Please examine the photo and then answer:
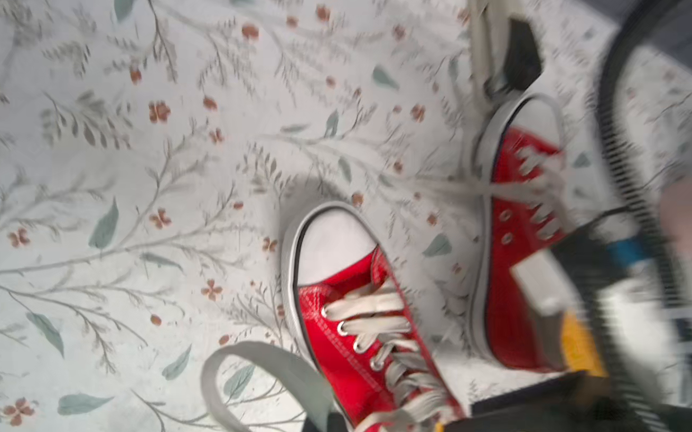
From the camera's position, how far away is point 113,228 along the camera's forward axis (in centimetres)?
24.2

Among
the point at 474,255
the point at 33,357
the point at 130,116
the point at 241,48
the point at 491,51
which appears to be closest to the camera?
the point at 33,357

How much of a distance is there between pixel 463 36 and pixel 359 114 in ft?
0.535

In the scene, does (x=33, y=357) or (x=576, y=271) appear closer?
(x=576, y=271)

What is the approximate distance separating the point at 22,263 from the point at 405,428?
10.39 inches

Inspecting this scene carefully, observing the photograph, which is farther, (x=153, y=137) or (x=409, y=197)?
(x=409, y=197)

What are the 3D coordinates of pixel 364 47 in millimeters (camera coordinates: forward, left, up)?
(353, -16, 152)

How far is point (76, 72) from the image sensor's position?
0.253 metres

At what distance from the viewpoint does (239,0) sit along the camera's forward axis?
31.3 cm

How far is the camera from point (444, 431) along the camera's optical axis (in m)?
0.220

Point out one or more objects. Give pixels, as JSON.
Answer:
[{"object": "laces", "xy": [385, 346]}]

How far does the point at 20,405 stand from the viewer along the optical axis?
20.3cm

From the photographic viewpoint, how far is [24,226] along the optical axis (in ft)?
0.730

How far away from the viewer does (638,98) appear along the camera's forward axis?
49.6 cm

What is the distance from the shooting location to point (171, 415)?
0.763 feet

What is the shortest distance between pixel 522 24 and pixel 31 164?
1.401ft

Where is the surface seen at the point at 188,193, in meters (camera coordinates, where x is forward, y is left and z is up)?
(0.266, 0.122, 0.016)

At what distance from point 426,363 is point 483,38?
324 millimetres
